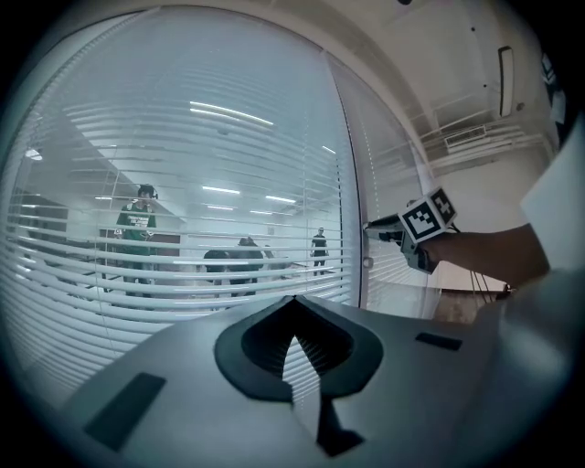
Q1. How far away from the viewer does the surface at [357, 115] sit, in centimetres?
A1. The camera is 43.9cm from the surface at [357, 115].

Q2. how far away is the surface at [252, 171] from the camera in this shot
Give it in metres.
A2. It's roughly 0.216m from the lens.

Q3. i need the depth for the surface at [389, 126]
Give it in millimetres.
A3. 663mm or so.

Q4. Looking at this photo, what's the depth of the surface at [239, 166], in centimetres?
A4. The camera is 20.6cm from the surface at [239, 166].

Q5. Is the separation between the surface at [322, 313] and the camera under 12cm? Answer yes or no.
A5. Yes

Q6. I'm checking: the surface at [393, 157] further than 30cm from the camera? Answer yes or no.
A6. Yes

